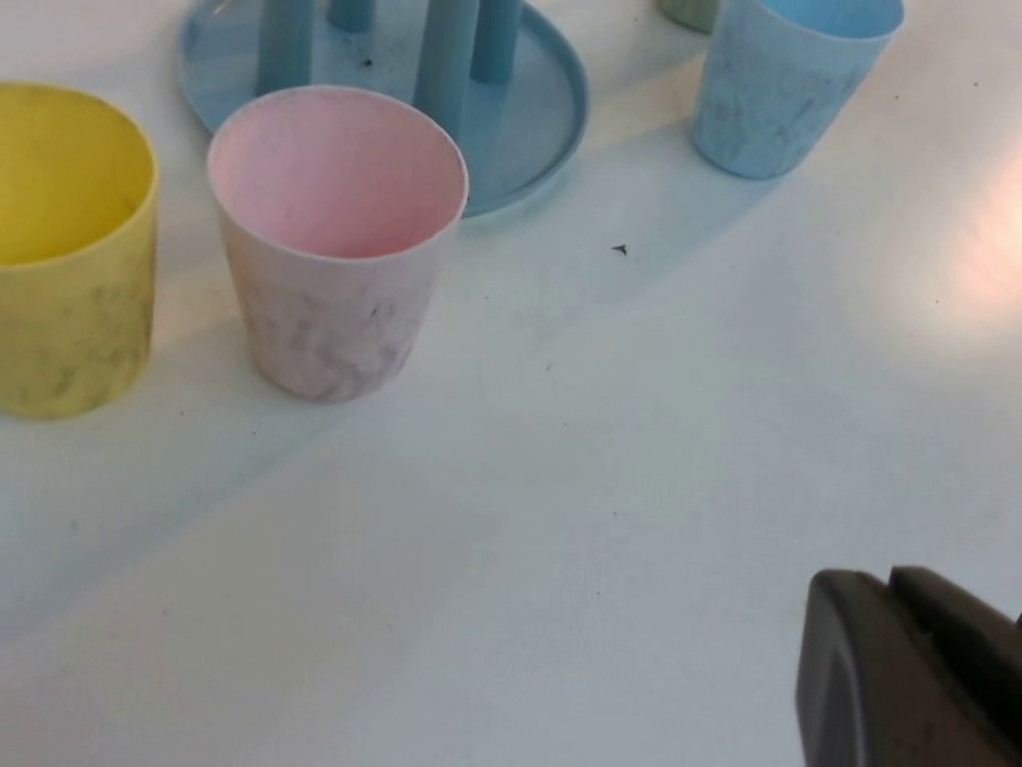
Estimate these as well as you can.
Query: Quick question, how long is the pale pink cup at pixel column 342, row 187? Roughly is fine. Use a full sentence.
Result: In the real world, the longest dimension of the pale pink cup at pixel column 342, row 187 is about 0.10 m.
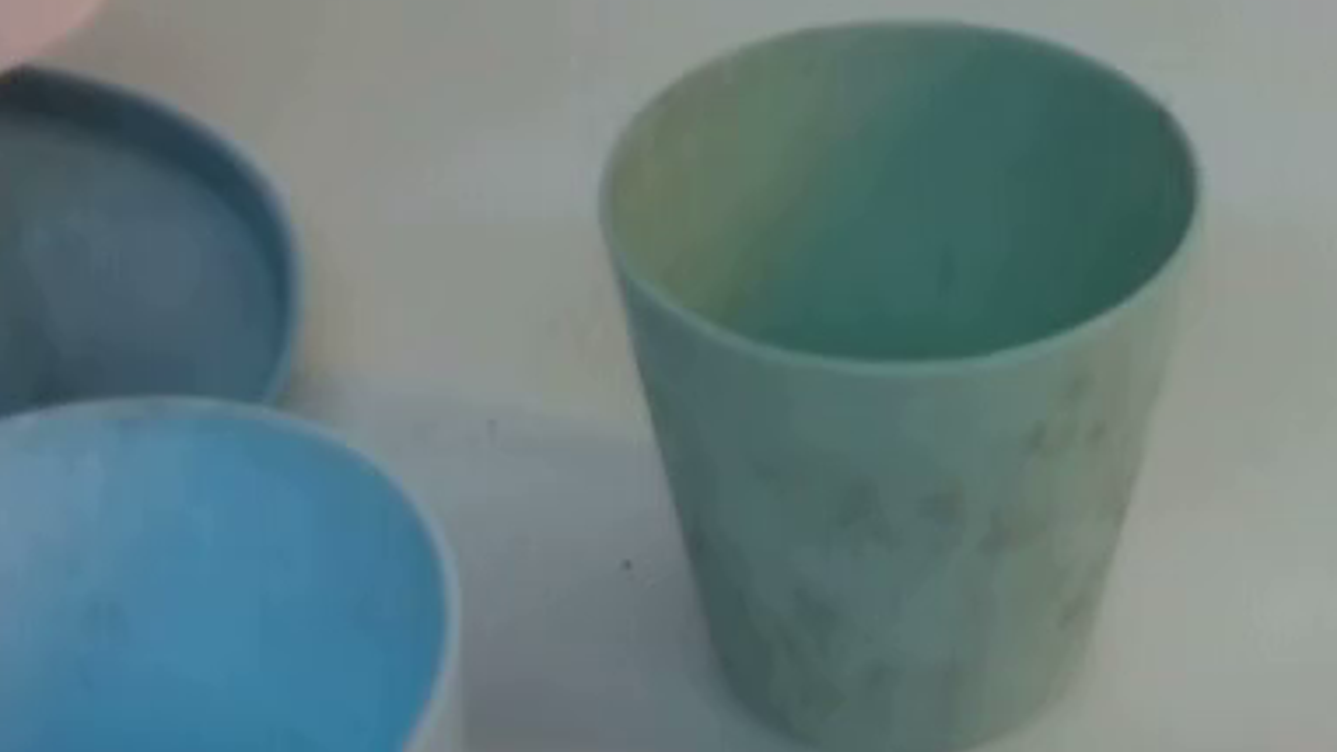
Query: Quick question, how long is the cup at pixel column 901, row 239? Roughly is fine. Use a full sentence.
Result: In the real world, the longest dimension of the cup at pixel column 901, row 239 is about 0.11 m.
